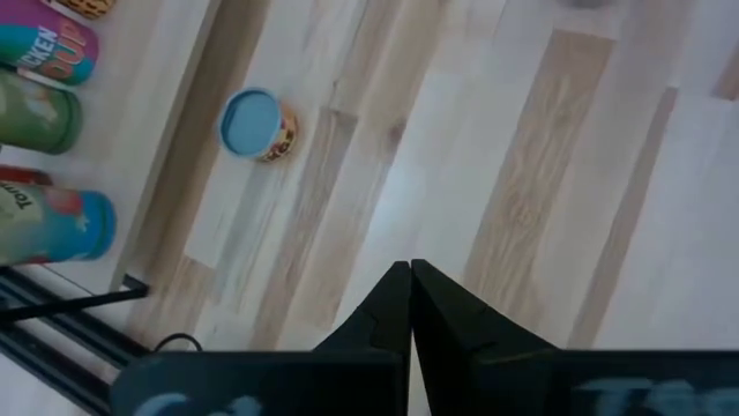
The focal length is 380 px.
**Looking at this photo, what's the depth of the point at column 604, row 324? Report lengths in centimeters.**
27.9 cm

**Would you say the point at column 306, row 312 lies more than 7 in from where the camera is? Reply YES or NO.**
YES

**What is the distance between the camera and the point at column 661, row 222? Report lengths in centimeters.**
27.3 cm

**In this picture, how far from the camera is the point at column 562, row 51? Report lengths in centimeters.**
29.9 cm

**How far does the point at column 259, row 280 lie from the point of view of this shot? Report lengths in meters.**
0.358 m

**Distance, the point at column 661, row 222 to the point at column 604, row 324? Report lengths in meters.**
0.086 m

